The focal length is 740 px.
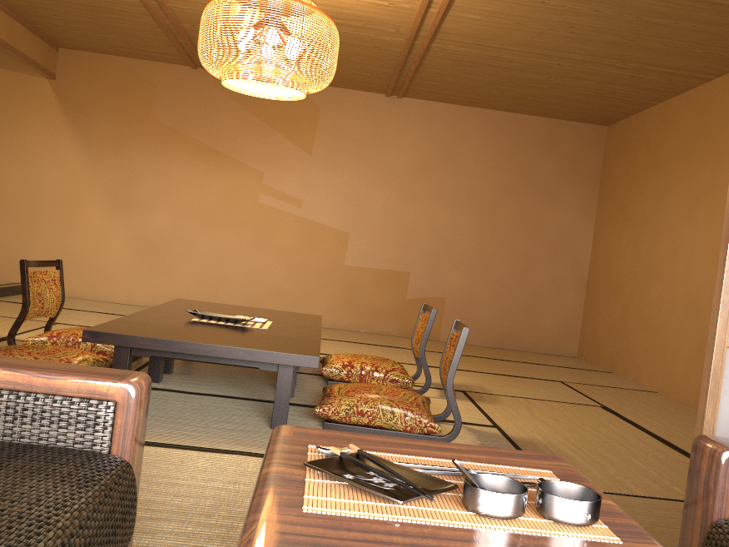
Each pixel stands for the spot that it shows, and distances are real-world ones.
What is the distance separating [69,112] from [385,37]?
3658mm

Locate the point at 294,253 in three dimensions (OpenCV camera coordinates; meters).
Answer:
(-0.73, -0.21, 7.71)

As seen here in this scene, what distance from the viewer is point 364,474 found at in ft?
3.44

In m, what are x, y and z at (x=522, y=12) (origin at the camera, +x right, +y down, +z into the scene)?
(1.02, -1.69, 4.75)

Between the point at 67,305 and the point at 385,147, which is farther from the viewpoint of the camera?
the point at 385,147

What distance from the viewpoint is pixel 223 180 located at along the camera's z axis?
765 centimetres

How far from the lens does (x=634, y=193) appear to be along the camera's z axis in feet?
22.7

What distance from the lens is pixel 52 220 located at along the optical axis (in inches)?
298

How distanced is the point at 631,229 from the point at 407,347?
7.81 ft

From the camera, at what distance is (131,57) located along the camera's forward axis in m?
7.56

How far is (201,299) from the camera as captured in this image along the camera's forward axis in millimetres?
7672

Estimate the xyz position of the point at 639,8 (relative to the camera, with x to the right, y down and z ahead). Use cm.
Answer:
(167, -160, 443)

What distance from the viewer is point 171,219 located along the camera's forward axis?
7.63 metres

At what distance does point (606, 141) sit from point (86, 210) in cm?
548

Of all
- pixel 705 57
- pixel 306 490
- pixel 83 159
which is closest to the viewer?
pixel 306 490

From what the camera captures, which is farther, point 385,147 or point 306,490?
point 385,147

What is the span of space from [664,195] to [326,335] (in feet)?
10.8

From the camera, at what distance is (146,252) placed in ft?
25.0

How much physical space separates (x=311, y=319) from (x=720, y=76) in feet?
11.9

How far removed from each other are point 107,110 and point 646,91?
5191mm

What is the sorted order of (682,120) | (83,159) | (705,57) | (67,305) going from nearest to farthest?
1. (705,57)
2. (682,120)
3. (67,305)
4. (83,159)

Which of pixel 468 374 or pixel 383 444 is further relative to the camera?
pixel 468 374

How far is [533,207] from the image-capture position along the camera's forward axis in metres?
7.82
